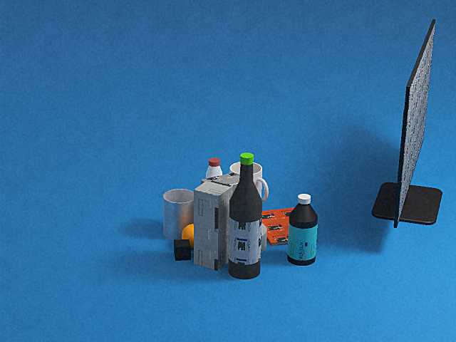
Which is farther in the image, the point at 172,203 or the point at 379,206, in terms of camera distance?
the point at 379,206

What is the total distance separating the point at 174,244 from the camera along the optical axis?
2481 mm

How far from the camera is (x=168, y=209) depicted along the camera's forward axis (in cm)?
253.5

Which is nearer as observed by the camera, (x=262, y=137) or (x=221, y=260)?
(x=221, y=260)

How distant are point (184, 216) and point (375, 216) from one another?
1.709 ft

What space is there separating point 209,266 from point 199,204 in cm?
16.2

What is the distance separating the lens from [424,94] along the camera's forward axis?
278.8cm

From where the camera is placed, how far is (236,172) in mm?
2764

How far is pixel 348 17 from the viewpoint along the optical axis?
14.625ft

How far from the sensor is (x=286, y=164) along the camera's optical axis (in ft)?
9.838

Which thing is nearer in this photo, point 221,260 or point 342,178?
point 221,260

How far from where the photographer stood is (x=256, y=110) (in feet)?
11.180

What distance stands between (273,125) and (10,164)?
85.1 cm

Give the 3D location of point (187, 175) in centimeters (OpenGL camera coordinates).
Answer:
(-11.5, -1.3, -292.0)

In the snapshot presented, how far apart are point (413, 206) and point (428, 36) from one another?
45.2 centimetres

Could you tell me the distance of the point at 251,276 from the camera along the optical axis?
2.392 metres

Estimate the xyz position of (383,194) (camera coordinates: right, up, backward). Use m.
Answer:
(0.427, -0.066, -2.798)
